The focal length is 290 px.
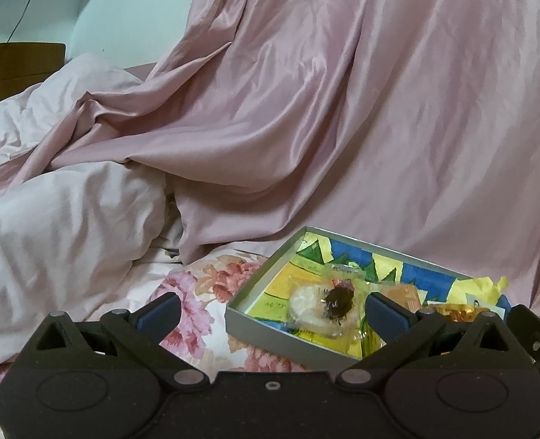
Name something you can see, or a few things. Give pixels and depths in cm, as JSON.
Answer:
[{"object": "floral bed", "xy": [209, 291], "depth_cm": 32.7}, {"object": "snack box", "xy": [266, 326], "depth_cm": 23.6}]

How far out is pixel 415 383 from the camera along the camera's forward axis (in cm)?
4.9

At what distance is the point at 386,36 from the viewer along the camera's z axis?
13.98 inches

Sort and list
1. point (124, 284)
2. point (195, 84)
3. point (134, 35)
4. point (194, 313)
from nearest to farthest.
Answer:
point (194, 313) → point (124, 284) → point (195, 84) → point (134, 35)

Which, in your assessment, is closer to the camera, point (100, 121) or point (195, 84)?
point (100, 121)

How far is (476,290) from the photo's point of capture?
14.06 inches

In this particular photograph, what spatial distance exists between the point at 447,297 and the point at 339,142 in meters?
0.299

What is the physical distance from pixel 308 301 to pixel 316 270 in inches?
4.91

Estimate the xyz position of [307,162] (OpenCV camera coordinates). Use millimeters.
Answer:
(60, -90, 446)

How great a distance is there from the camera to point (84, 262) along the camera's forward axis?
0.900ft

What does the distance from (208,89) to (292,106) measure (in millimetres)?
170

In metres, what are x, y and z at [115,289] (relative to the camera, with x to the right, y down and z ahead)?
(-0.210, 0.095, 0.340)

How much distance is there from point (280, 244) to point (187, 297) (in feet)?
0.703

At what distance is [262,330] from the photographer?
0.240 metres

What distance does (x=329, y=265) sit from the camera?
42.1cm

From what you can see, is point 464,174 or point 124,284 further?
point 464,174

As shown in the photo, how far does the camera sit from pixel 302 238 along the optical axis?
459 millimetres

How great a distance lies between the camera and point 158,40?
0.688 m
